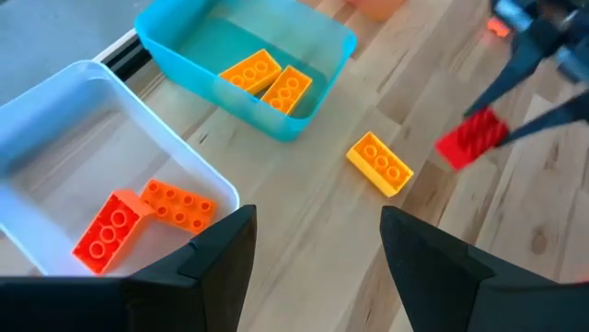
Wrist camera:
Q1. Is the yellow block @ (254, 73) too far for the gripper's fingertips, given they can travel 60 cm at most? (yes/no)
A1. No

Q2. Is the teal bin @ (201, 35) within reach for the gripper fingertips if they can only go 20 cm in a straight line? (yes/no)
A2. No

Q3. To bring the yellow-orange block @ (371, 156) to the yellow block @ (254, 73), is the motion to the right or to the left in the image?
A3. Left

